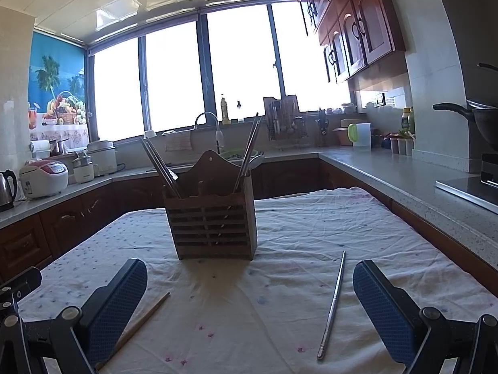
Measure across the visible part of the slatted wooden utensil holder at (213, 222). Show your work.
Real size ≈ 18.0 cm
Opposite edges: (204, 153), (214, 257)
Size in pixels = √((214 - 204)² + (257 - 153)²) = 104 px
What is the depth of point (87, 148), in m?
1.69
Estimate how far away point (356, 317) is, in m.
0.22
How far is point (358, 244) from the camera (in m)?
0.37
